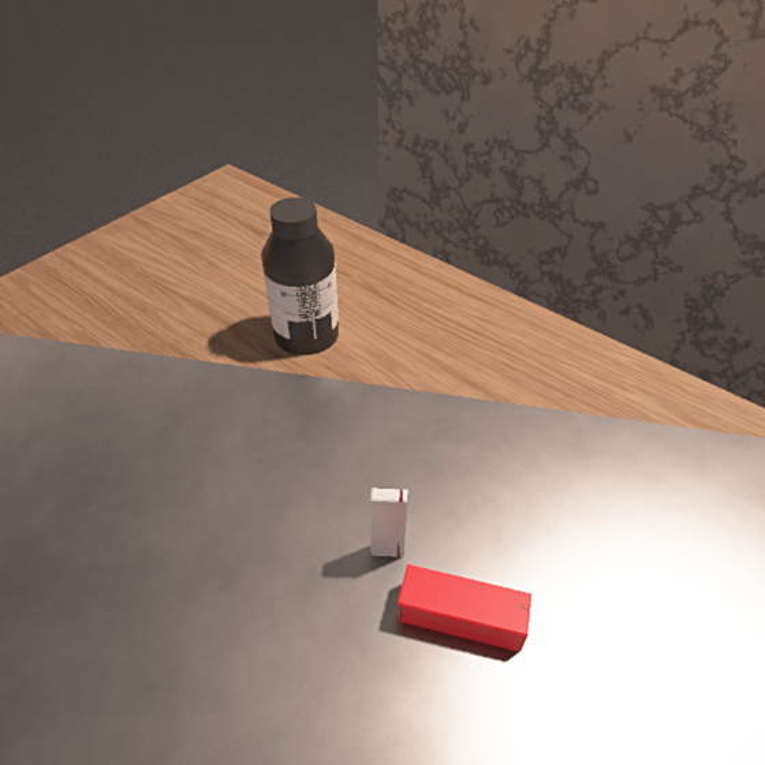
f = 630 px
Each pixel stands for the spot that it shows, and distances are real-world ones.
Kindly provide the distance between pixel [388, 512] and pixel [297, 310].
around 173 mm
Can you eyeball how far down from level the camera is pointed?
around 46°
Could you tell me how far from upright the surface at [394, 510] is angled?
around 0°
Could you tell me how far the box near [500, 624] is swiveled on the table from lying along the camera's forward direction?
around 76°
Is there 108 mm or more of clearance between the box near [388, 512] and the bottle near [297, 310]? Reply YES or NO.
YES
